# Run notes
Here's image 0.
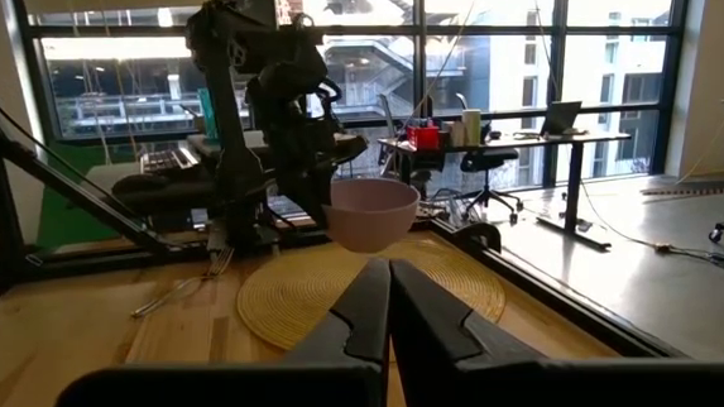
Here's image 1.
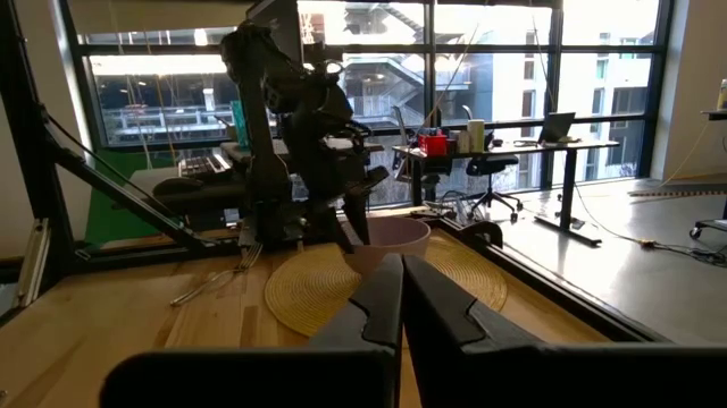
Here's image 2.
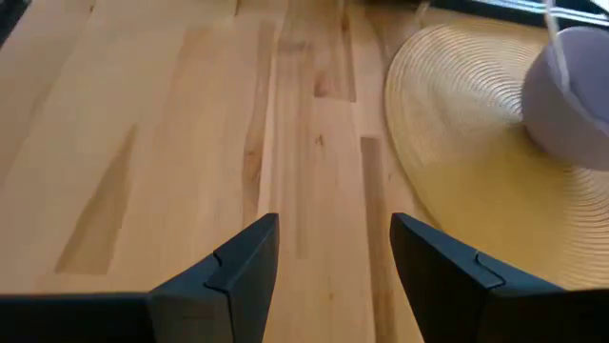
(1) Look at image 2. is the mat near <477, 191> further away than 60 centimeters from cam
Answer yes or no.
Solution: no
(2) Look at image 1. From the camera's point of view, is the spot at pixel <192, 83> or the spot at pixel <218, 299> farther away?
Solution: the spot at pixel <192, 83>
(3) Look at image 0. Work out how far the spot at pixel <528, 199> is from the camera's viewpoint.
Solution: 376 centimeters
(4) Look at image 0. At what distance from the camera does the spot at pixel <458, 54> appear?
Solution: 364 centimeters
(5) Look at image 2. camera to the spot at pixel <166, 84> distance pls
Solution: 27 centimeters
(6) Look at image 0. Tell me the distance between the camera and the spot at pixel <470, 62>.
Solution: 369 centimeters
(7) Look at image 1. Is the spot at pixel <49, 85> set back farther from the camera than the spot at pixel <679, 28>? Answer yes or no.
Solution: no
